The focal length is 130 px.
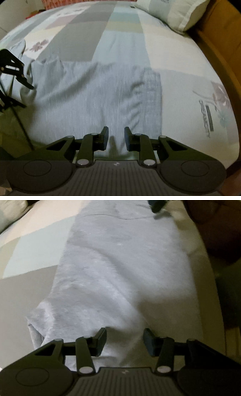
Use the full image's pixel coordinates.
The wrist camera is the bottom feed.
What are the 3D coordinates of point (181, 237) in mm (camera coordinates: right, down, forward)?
(122, -123, 232)

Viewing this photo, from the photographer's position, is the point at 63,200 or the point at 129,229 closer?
the point at 129,229

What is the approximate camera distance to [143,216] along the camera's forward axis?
0.868ft

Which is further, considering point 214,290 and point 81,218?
point 81,218

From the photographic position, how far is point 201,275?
0.654ft

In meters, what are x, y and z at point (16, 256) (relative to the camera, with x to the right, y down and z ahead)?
(-0.341, -0.136, 0.324)

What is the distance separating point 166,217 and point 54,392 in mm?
336

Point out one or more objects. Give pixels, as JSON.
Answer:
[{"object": "grey garment", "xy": [119, 272]}]

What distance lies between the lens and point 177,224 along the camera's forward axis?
9.67 inches

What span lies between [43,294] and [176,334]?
25.2 cm

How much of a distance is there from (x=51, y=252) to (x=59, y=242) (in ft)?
0.102

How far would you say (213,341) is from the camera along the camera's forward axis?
161 mm

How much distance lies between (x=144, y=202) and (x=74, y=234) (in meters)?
0.199

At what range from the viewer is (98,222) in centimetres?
27.7

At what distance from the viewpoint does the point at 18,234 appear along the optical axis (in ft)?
1.252

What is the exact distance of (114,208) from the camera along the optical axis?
0.965 feet

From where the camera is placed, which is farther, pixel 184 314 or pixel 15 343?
pixel 15 343

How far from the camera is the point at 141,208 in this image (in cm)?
27.7
